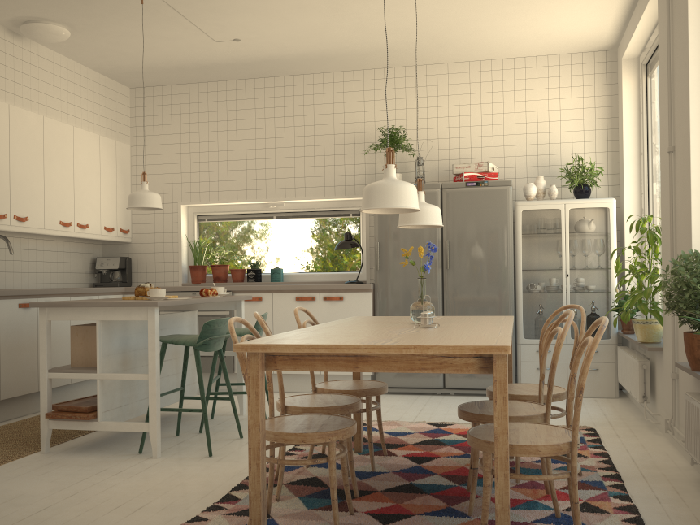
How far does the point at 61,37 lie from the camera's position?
548 cm

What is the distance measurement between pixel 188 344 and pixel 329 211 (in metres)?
3.07

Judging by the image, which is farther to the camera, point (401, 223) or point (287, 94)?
point (287, 94)

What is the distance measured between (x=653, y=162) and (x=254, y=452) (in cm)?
433

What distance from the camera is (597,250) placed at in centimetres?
572

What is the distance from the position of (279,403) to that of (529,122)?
4.08 metres

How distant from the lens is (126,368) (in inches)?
170

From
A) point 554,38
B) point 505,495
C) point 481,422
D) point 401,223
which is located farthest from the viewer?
point 554,38

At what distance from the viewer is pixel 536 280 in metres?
5.82

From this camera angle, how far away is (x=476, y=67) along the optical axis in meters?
6.42

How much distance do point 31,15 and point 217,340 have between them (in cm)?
289

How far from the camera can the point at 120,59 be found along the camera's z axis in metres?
6.28

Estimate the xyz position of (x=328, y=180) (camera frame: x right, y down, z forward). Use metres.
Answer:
(-0.20, -0.76, 6.70)

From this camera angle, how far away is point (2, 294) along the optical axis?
4.98m

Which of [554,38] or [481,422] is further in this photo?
[554,38]

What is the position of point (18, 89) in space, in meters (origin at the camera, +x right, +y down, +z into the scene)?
(-2.55, -1.33, 5.59)

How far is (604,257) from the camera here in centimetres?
570

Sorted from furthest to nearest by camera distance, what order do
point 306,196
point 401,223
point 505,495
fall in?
point 306,196, point 401,223, point 505,495

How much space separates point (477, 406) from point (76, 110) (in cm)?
478

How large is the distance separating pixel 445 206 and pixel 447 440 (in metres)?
2.30

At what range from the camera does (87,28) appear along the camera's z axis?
5504 mm

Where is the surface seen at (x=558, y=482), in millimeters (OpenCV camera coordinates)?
(974, 1026, 3333)
